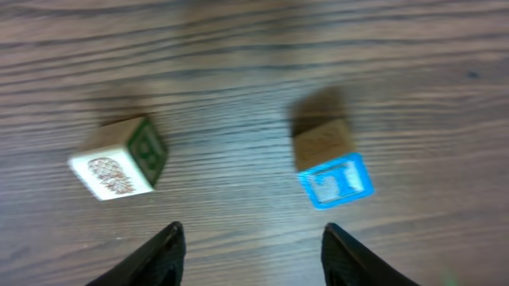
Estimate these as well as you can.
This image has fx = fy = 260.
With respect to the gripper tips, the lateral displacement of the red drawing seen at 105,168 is 2.7 inches left.
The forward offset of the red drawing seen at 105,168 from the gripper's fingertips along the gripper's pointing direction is 1.3 inches.
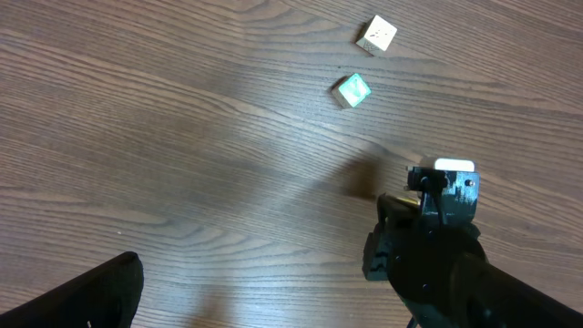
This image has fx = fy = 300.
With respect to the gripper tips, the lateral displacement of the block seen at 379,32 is 3.9 inches right.
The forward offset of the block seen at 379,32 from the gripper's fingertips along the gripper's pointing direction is 11.7 inches.
